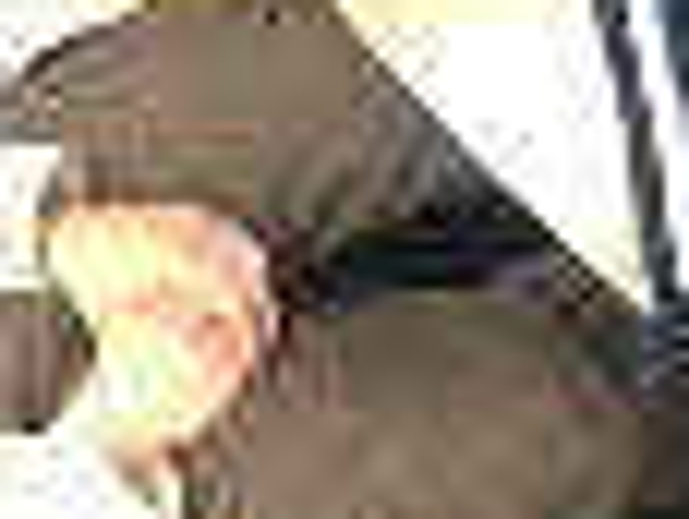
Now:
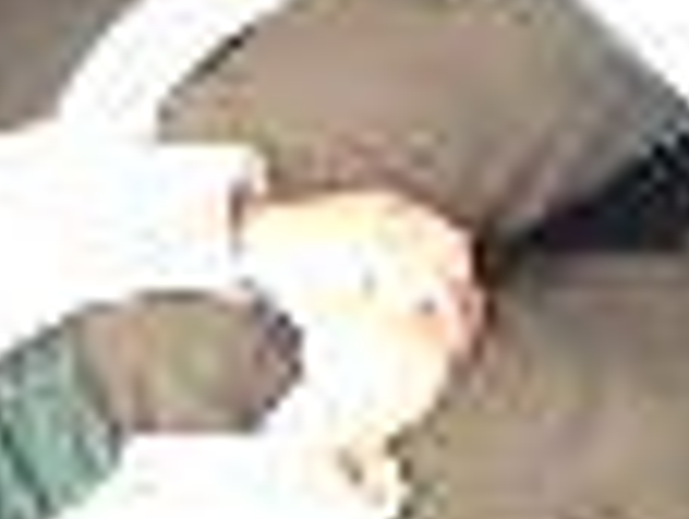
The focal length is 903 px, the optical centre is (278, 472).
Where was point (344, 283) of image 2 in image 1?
[141, 289]
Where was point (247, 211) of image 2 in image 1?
[56, 210]
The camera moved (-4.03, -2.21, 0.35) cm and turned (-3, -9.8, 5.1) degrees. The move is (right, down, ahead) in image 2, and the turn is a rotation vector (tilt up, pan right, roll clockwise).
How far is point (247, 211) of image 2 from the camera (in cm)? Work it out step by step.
Same point in image 1: (56, 210)
Lens distortion: too large to triangulate
Depth by eye ~ 54.1 cm
